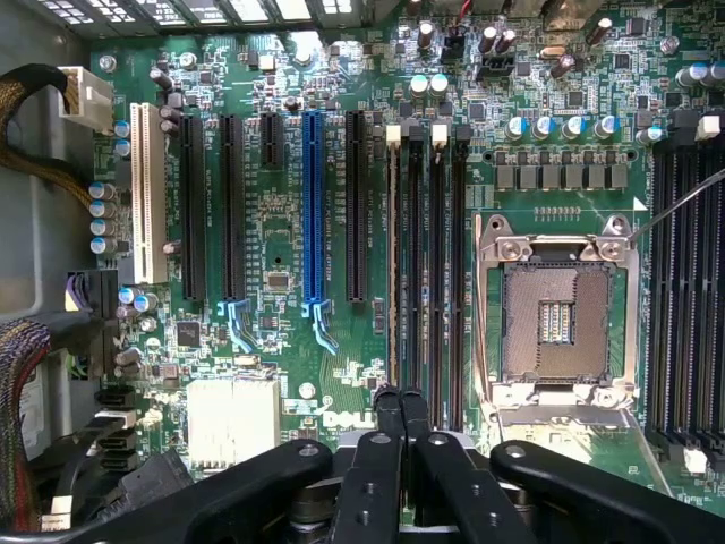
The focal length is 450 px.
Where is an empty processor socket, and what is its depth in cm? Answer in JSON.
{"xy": [555, 323], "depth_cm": 21.4}
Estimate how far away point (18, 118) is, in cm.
18.9
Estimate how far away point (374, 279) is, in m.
0.220
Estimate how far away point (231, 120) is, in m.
0.211
